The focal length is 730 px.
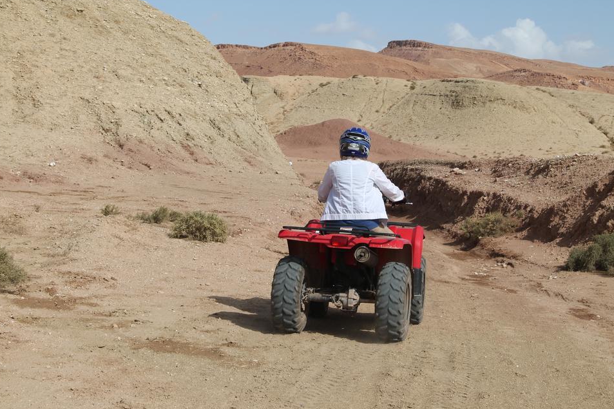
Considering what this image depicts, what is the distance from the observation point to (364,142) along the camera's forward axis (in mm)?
7594

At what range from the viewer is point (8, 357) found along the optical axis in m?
6.02

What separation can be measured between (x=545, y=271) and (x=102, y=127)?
604 inches

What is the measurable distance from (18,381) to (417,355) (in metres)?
3.59

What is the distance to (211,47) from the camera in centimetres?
3205

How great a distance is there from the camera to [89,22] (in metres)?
27.3

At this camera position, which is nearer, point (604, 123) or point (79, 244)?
point (79, 244)

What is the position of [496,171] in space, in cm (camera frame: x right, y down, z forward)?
(686, -121, 2639)

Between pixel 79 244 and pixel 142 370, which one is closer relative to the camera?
pixel 142 370

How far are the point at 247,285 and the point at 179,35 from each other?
21.7 metres

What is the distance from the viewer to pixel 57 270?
1005 centimetres

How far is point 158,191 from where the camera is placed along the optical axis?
20.8 m

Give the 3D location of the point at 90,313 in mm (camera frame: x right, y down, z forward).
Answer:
(-2366, 1197, 7908)

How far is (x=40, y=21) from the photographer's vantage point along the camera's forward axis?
1024 inches

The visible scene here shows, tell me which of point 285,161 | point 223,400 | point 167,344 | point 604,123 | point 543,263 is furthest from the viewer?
point 604,123

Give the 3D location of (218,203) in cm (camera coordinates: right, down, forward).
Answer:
(-236, -2, 1924)

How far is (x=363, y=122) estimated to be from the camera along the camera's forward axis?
74570 millimetres

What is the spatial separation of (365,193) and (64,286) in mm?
4238

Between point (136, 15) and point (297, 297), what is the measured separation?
978 inches

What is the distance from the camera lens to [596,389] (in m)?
6.07

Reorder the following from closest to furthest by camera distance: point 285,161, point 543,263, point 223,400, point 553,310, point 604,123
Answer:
point 223,400 < point 553,310 < point 543,263 < point 285,161 < point 604,123

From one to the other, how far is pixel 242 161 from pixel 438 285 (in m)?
15.1

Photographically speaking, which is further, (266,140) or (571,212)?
(266,140)
